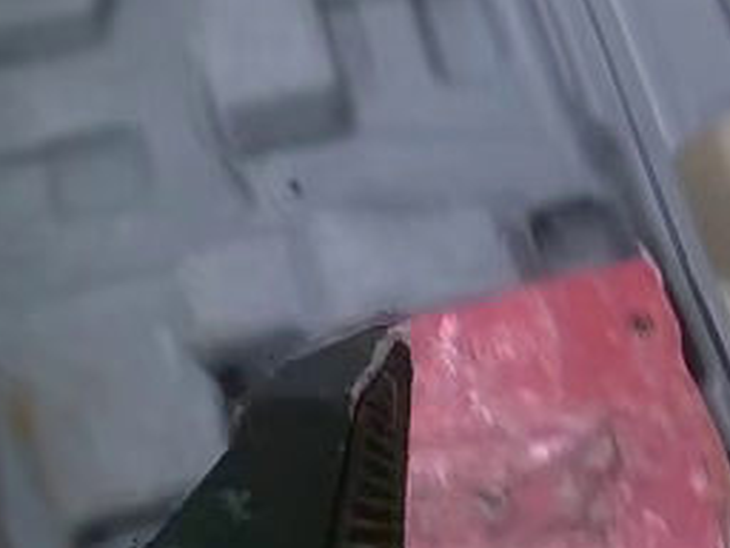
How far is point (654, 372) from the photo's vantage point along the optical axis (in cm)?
14.8

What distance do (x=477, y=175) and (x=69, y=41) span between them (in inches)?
2.67

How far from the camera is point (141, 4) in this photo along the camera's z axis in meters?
0.186

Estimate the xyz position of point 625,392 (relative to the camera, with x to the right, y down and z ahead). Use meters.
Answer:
(0.035, 0.016, 0.147)

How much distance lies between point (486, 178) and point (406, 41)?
0.028 m

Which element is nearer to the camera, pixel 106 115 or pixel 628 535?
pixel 628 535

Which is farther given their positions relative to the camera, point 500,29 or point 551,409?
point 500,29

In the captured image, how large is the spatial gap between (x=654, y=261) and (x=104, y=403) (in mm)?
80

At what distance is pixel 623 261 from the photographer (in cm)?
16.7

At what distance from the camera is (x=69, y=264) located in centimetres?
16.9

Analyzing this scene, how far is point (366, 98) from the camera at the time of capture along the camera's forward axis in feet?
0.589

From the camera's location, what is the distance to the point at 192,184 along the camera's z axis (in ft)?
0.575

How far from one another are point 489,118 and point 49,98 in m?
0.068

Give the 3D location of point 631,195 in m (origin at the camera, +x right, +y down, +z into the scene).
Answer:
(0.041, -0.012, 0.166)

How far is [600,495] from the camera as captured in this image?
14.3 cm

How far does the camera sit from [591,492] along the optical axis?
0.143m
